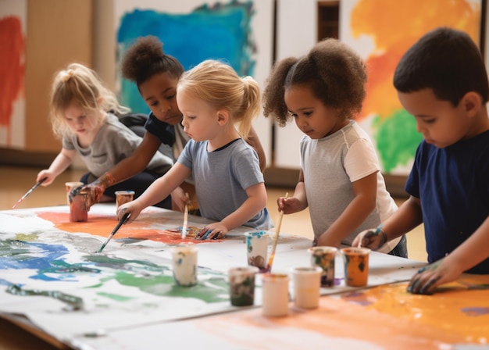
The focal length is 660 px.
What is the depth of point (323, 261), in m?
1.52
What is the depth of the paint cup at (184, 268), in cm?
152.1
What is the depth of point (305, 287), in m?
1.38
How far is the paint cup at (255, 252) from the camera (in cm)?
170.9
